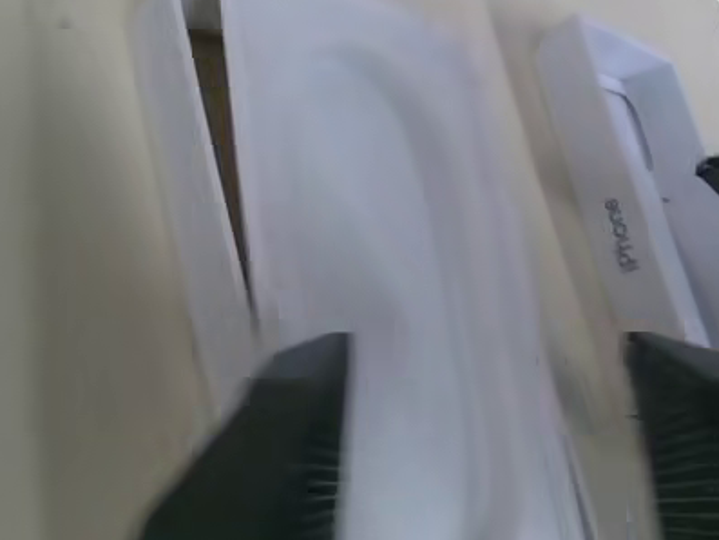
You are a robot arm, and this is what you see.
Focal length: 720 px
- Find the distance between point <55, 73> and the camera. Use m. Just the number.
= 0.147
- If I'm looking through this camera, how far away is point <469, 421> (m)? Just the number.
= 0.160
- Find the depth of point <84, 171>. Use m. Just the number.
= 0.144
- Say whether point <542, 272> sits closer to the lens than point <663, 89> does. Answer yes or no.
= Yes.
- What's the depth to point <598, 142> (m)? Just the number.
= 0.278
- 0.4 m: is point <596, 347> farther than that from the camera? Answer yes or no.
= No.
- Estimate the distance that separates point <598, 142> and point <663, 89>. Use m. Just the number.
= 0.095
